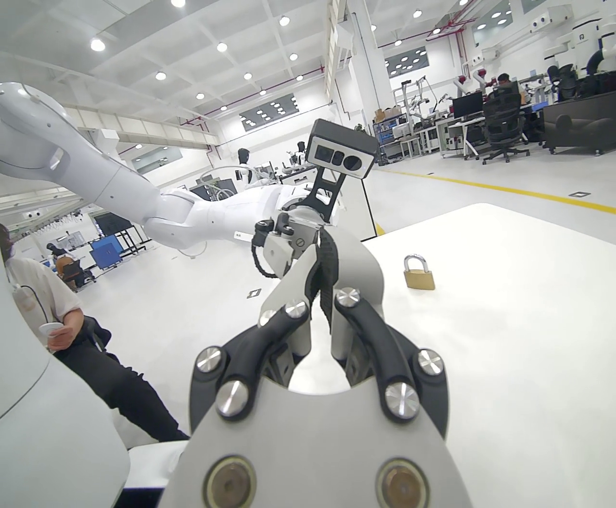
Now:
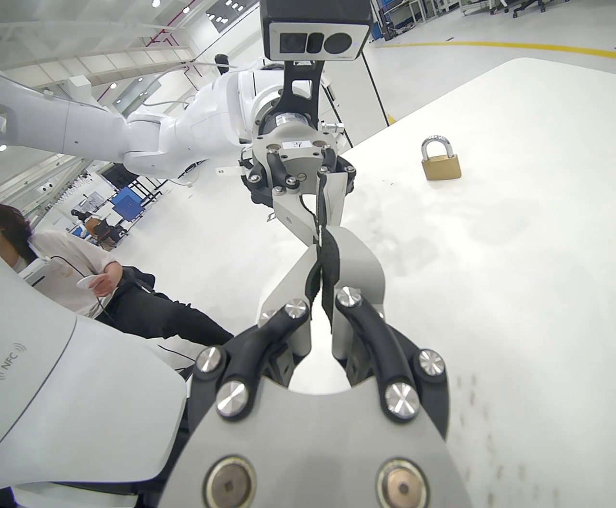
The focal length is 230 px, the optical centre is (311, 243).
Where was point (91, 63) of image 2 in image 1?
[126, 123]
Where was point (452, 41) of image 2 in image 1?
[432, 175]
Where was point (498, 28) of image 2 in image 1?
[470, 170]
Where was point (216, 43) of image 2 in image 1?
[241, 138]
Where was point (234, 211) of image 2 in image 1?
[216, 281]
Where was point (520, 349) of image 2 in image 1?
[486, 447]
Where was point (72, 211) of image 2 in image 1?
[48, 245]
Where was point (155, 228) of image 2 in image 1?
[128, 280]
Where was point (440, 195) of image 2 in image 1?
[418, 301]
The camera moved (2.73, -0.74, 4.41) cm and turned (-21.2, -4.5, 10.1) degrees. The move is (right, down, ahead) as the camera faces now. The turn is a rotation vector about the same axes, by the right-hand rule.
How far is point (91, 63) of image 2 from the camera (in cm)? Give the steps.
In image 1: (126, 123)
Lens distortion: too large to triangulate
Depth by eye ≈ 423.4 cm
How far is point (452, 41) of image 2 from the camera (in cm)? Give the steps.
In image 1: (432, 175)
Lens distortion: too large to triangulate
Depth by eye ≈ 333.5 cm
